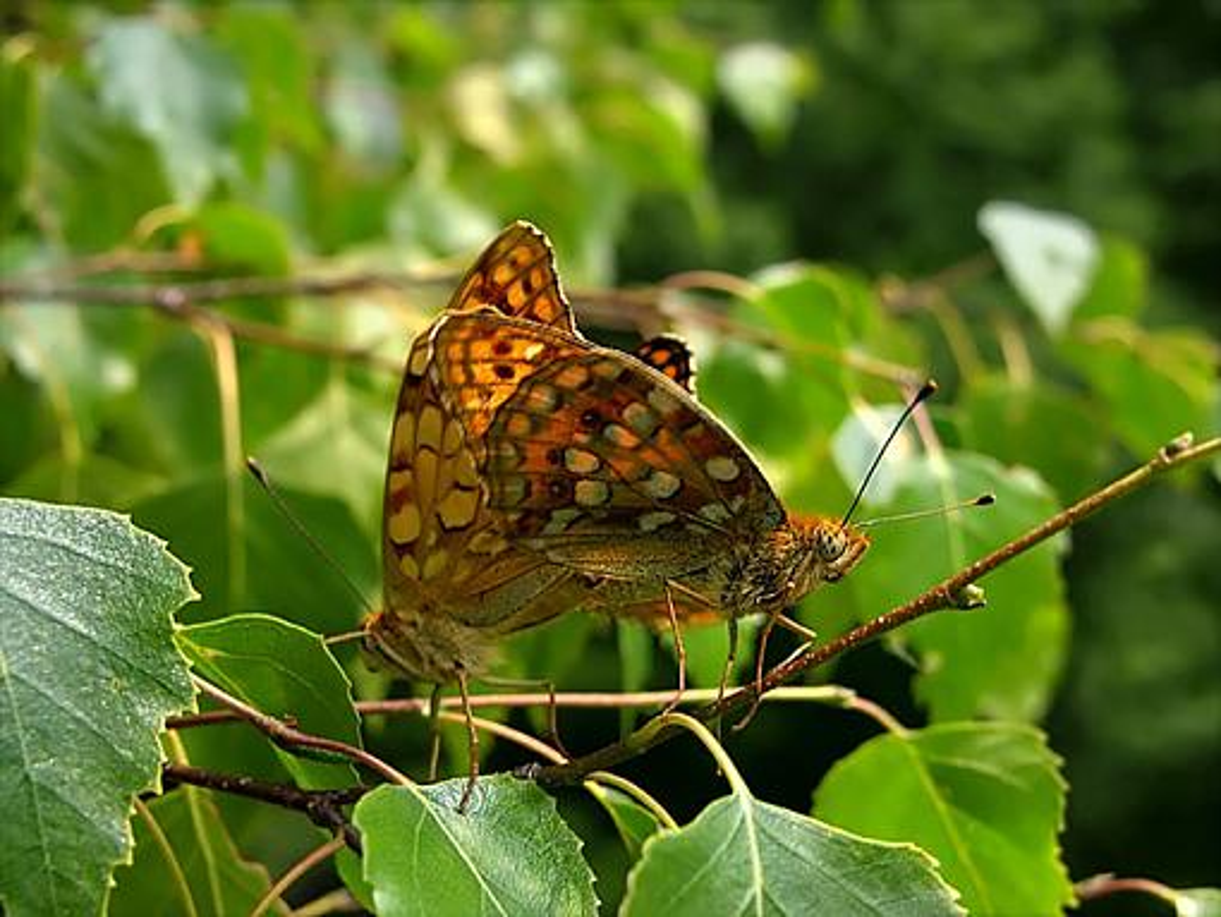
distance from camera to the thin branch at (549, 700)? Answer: about 26.4 cm
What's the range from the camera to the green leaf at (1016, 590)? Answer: about 33.5 cm
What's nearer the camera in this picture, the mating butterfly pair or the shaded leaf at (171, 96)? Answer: the mating butterfly pair
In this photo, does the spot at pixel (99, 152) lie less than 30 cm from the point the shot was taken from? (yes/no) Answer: no
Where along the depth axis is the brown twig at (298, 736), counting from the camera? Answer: about 24.7 cm
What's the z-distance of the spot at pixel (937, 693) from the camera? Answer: about 33.4 cm
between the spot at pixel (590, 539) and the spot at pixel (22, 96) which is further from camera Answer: the spot at pixel (22, 96)
